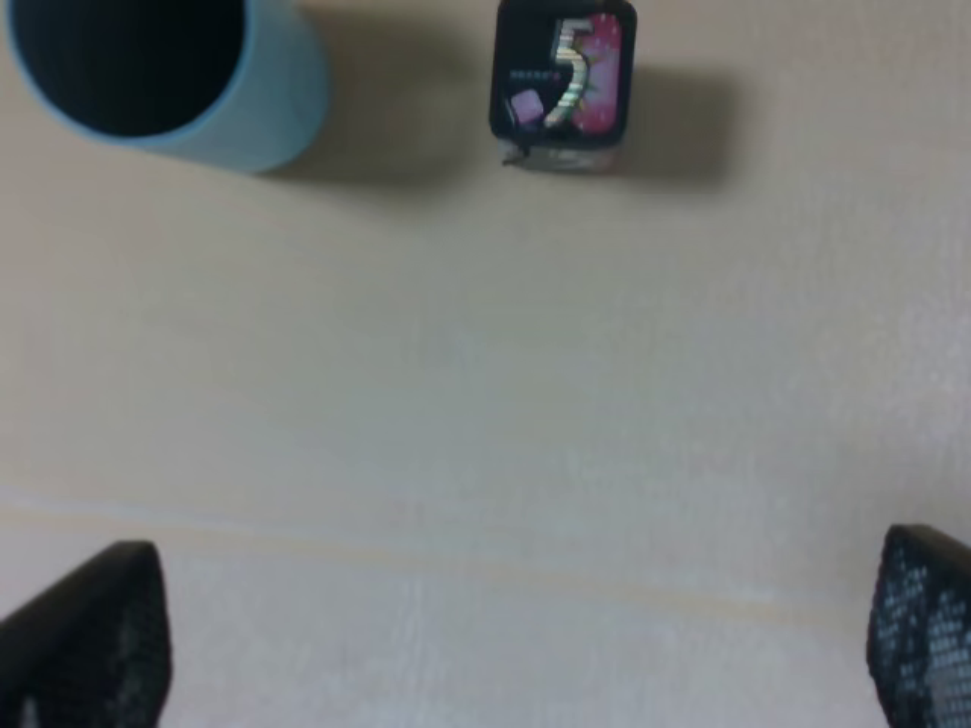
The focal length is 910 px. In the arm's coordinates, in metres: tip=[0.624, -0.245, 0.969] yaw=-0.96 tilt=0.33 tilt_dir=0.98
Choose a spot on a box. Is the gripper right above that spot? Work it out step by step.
Box: pixel (565, 85)
Spot straight below the gripper: (568, 398)
Gap right in the picture ≈ 0.000 m
Gap up in the picture ≈ 0.100 m
Picture right, in the arm's axes = (cos(yaw), sin(yaw)) = (cos(-0.96), sin(-0.96)) = (0.574, -0.819)
Picture up, in the arm's axes = (-sin(yaw), cos(yaw)) = (0.819, 0.574)
Move = gap right × picture right + gap up × picture up = 0.000 × (0.574, -0.819) + 0.100 × (0.819, 0.574) = (0.082, 0.057) m
Goal = tip + move = (0.624, -0.245) + (0.082, 0.057) = (0.706, -0.188) m
Distance to move = √(0.082² + 0.057²) = 0.100 m
Lined up (within 0.02 m)? 0.100 ≥ 0.02, so no
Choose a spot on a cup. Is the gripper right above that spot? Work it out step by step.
Cup: pixel (160, 70)
Spot straight below the gripper: (568, 398)
Gap right in the picture ≈ -0.143 m
Gap up in the picture ≈ 0.118 m
Picture right, in the arm's axes = (cos(yaw), sin(yaw)) = (cos(-0.96), sin(-0.96)) = (0.574, -0.819)
Picture up, in the arm's axes = (-sin(yaw), cos(yaw)) = (0.819, 0.574)
Move = gap right × picture right + gap up × picture up = -0.143 × (0.574, -0.819) + 0.118 × (0.819, 0.574) = (0.015, 0.185) m
Goal = tip + move = (0.624, -0.245) + (0.015, 0.185) = (0.639, -0.060) m
Distance to move = √(0.015² + 0.185²) = 0.186 m
Lined up (within 0.02 m)? 0.186 ≥ 0.02, so no
